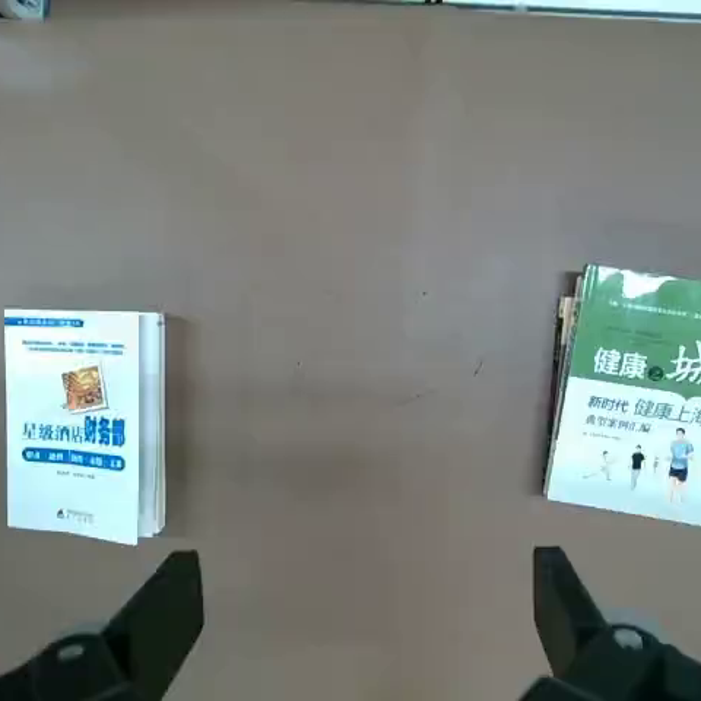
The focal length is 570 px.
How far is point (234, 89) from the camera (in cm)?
60.1
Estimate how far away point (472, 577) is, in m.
0.615
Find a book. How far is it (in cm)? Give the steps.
Position in the image: (85, 371)
Edge pixels: (84, 311), (84, 535)
Span in pixels = 535 - 311 = 224 px
Actual span ~ 23.3 cm
Depth = focal length * actual span / span in pixels = 570 * 23.3 / 224 = 59.3 cm
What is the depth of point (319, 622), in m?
0.624
